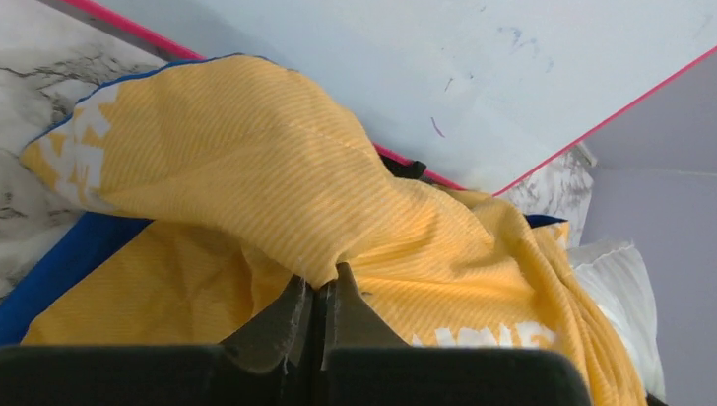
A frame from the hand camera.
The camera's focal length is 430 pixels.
Could you check which is nearer to the camera, the yellow fabric near (x=321, y=277) or the pillowcase near (x=62, y=271)? the yellow fabric
How far into the scene is the point at (x=442, y=317), counting from the camera? 16.5 centimetres
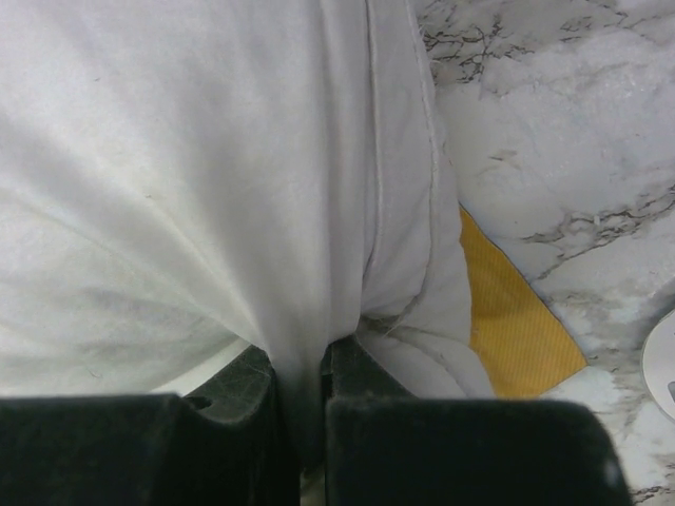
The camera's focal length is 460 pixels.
Could you check which is nearer to the camera, the point at (x=590, y=73) or the point at (x=545, y=466)? the point at (x=545, y=466)
How far into the scene is the point at (x=198, y=219), counting from the camera? 11.6 centimetres
